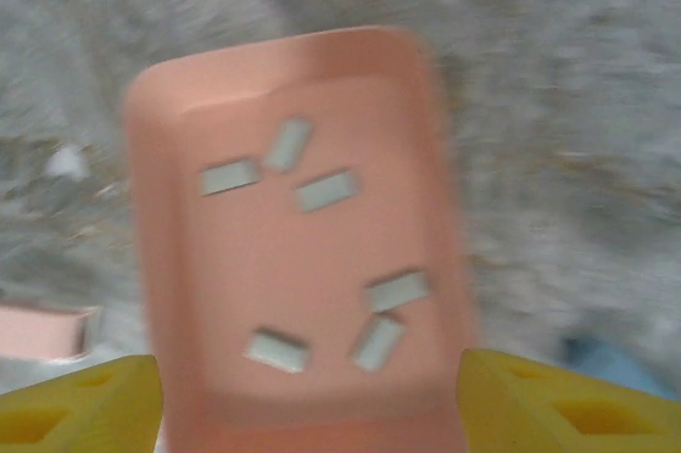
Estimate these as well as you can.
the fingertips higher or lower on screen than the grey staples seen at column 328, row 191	lower
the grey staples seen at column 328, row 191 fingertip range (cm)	14
